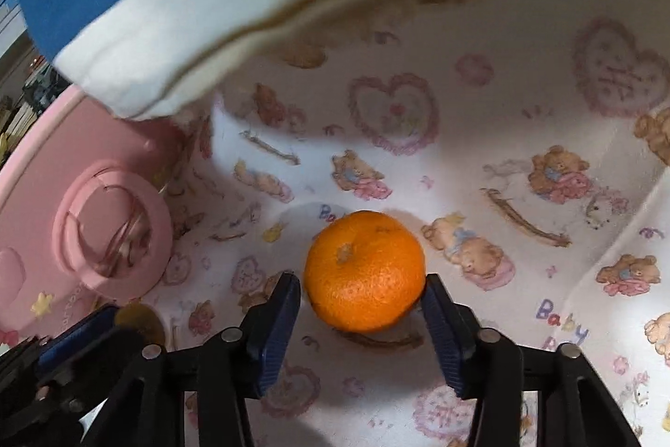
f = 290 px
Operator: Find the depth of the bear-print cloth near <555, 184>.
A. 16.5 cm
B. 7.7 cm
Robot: B.
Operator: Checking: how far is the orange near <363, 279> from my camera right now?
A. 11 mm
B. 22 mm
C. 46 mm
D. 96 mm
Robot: D.
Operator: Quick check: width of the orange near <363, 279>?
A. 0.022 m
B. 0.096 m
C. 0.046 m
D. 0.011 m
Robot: C.
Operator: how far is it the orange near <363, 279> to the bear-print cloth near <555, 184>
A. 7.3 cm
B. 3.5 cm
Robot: A.
